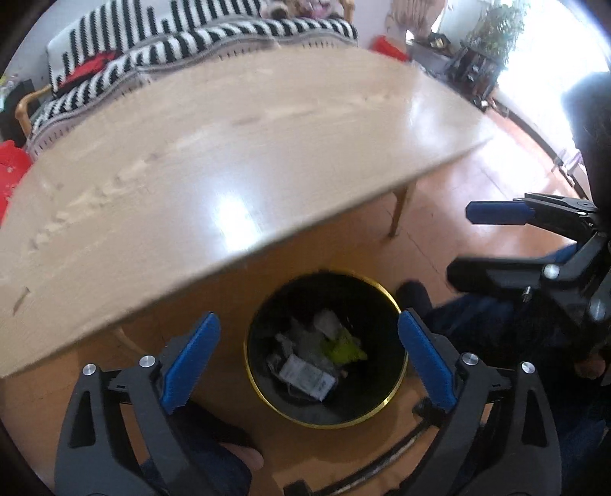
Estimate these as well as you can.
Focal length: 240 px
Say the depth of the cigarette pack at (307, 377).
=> Depth: 16.3 inches.
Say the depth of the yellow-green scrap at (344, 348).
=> Depth: 17.6 inches.
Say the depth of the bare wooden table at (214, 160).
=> Depth: 8.4 inches.
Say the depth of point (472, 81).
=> Depth: 42.2 inches.
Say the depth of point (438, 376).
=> Depth: 2.5 inches.
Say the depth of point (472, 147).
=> Depth: 11.2 inches.
